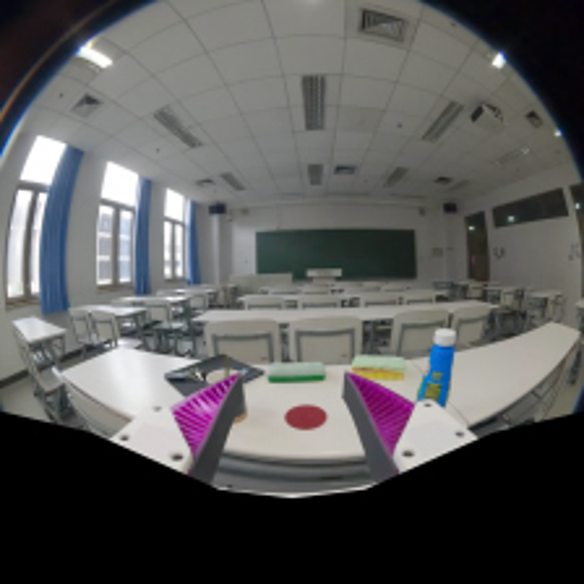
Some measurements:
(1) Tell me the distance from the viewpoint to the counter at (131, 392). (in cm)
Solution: 46.5 cm
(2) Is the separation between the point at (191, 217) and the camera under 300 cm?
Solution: no
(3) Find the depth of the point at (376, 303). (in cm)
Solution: 223.5 cm
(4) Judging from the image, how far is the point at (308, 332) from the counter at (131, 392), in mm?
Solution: 995 mm
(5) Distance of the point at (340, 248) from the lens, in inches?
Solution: 236.3 in
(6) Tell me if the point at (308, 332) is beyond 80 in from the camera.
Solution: no
